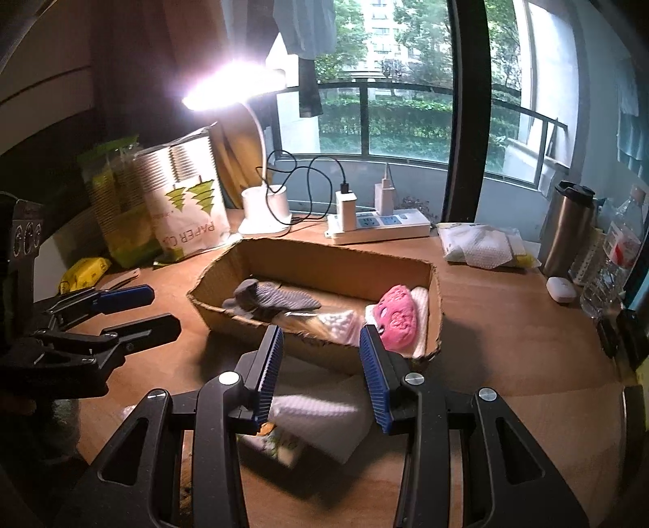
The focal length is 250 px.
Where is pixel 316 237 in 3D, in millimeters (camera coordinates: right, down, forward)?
(-7, -51, 464)

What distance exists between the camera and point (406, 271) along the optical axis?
0.922 ft

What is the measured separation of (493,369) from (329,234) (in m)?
0.352

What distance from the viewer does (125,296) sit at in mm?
166

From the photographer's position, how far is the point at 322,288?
0.336 metres

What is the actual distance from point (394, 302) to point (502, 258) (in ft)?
0.794

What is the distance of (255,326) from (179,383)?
13.2 cm

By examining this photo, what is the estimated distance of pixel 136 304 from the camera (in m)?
0.175

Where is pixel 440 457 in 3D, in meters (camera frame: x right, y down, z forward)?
(0.030, 0.048, 0.043)

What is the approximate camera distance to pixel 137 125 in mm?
388

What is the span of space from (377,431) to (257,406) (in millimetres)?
172

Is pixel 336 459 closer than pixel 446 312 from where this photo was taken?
Yes

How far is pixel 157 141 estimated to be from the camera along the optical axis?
0.412 m

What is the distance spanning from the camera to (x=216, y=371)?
0.245 m

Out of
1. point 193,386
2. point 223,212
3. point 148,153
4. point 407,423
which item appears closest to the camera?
point 407,423

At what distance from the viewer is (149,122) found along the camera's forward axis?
392 mm

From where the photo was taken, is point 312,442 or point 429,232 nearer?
point 312,442

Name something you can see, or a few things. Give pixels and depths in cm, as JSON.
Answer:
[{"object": "shallow cardboard box", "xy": [325, 260], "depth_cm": 31.4}, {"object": "white cloth pack", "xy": [483, 246], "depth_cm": 34.7}, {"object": "tissue pack", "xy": [321, 418], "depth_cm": 16.3}, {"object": "pink plush toy", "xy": [398, 317], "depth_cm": 23.1}]
